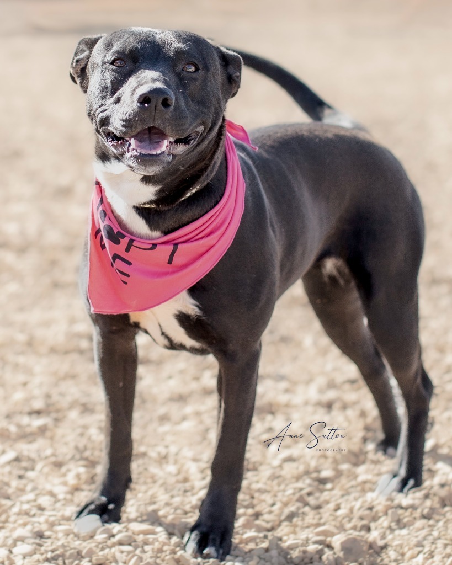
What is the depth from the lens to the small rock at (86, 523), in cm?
331.8
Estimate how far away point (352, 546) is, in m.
3.26
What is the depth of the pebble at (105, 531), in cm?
328.3
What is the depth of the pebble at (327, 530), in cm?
338.5
